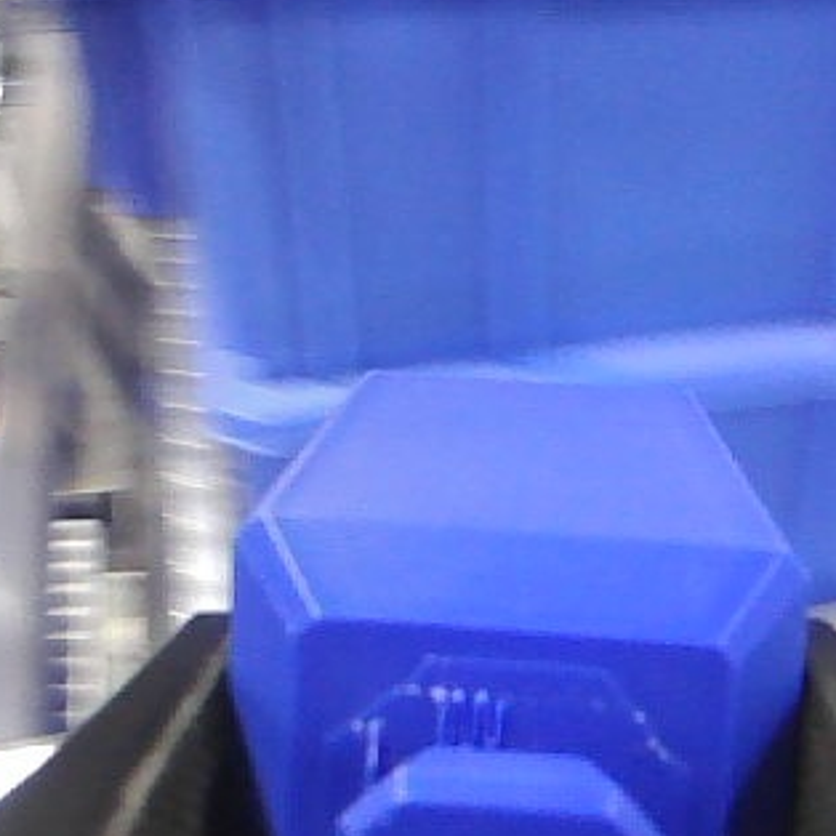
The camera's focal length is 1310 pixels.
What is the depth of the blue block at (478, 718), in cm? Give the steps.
Actual size ~ 4.2 cm
Edge pixels: (240, 718), (789, 718)
Size in the image = 789 - 240 = 549 px
Depth = focal length * actual size / size in the image = 1310 * 4.2 / 549 = 10.0 cm
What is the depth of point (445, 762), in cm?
9.2
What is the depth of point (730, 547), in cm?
10.3
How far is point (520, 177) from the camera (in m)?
0.442
